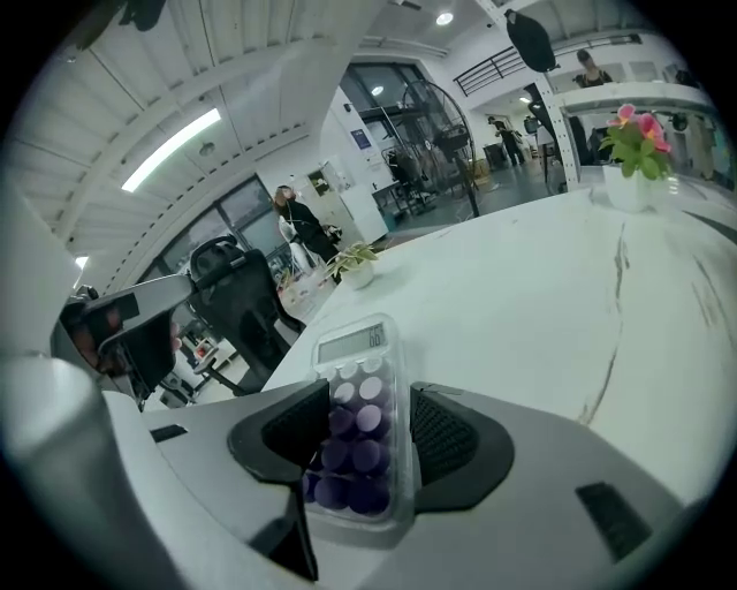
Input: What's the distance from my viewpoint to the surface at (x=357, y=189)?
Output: I'd say 274.1 cm.
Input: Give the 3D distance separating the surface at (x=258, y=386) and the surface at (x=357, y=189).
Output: Approximately 308.4 cm.
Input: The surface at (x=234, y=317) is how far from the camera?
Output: Approximately 65.2 cm.
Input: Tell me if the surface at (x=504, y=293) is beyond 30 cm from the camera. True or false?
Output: False
